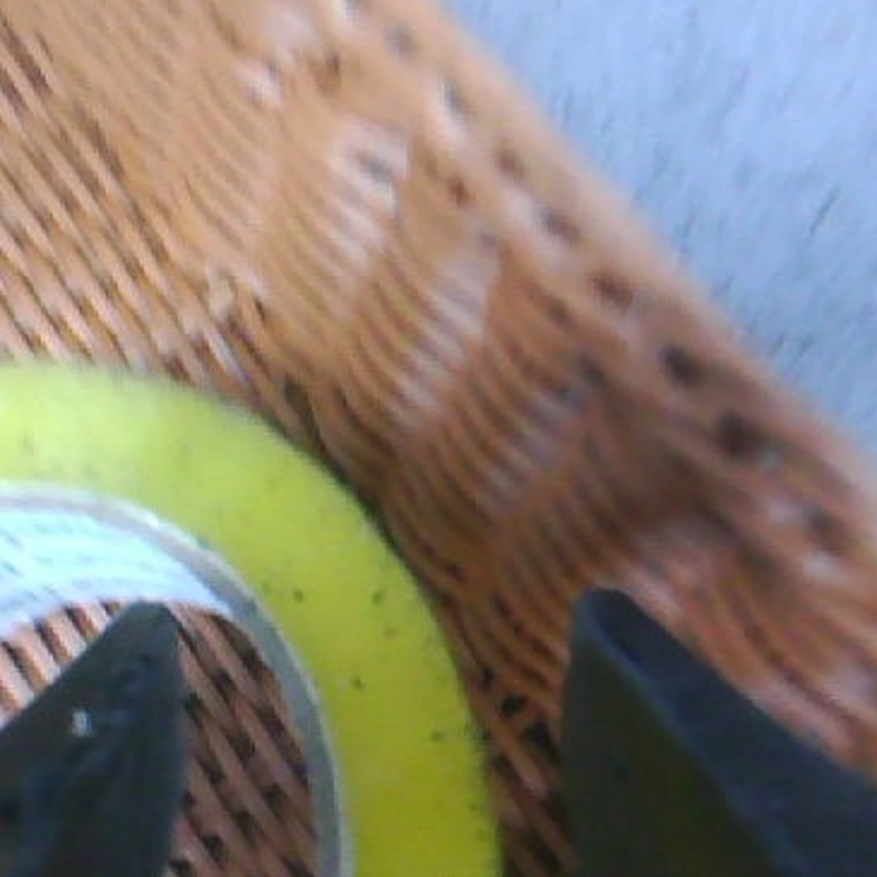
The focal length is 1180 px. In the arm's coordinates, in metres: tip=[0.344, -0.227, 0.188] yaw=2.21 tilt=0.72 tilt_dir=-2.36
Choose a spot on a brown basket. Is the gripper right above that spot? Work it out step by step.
Brown basket: at (385, 308)
Where the gripper would land: (361, 741)
Offset right in the picture ≈ 0.000 m
Offset up in the picture ≈ 0.061 m
Picture right, in the arm's axes = (cos(yaw), sin(yaw)) = (cos(2.21), sin(2.21)) = (-0.597, 0.803)
Picture up, in the arm's axes = (-sin(yaw), cos(yaw)) = (-0.803, -0.597)
Move = offset right * picture right + offset up * picture up = 0.000 * (-0.597, 0.803) + 0.061 * (-0.803, -0.597) = (-0.049, -0.036) m
New position = tip + move = (0.344, -0.227) + (-0.049, -0.036) = (0.295, -0.263) m
Length of the move = sqrt((-0.049)^2 + (-0.036)^2) = 0.061 m
Lined up (within 0.02 m)? 0.061 >= 0.02, so no
